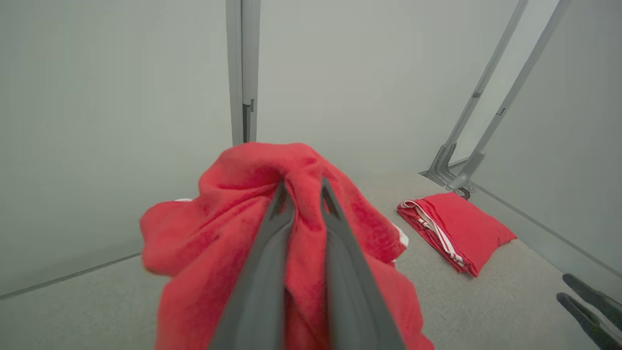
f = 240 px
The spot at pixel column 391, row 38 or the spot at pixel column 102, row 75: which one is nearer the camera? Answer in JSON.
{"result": "spot at pixel column 102, row 75"}
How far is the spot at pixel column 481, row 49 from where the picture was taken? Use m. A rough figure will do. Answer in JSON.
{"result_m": 0.89}
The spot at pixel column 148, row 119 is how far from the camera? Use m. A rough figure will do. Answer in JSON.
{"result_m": 0.48}
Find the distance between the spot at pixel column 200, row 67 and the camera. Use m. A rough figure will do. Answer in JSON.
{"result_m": 0.48}
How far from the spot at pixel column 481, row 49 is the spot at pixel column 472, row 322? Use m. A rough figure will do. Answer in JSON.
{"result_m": 0.98}
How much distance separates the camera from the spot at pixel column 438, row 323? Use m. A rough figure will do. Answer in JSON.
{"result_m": 0.33}
